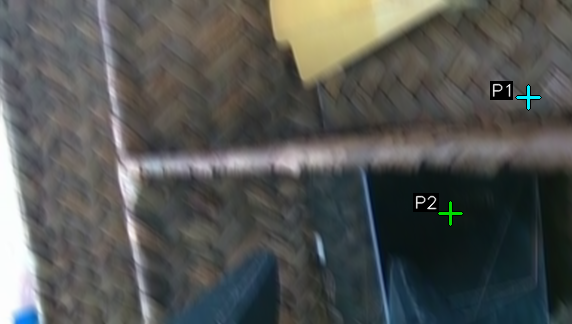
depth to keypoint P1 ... 16.6 cm
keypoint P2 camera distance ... 17.3 cm
